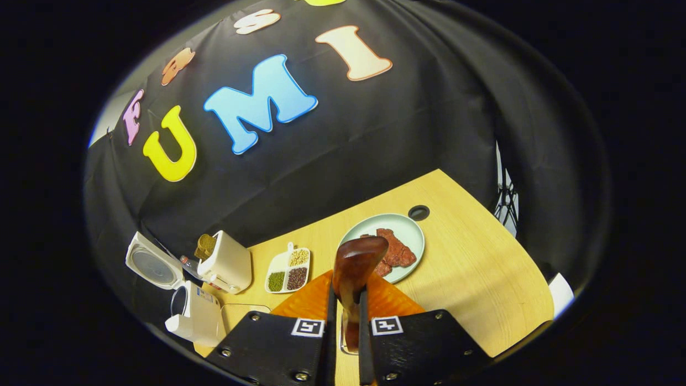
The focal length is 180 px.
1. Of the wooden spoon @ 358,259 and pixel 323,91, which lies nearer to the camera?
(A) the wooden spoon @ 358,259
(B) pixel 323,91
A
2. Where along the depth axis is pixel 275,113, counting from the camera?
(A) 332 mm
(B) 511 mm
B
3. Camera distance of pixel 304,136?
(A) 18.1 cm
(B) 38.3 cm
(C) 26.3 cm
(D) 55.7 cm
D
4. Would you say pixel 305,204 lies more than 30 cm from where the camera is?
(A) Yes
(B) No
A
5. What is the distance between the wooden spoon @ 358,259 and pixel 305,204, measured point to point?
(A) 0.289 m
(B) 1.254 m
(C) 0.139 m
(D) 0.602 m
D
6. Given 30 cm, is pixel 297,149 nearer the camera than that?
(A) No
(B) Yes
A
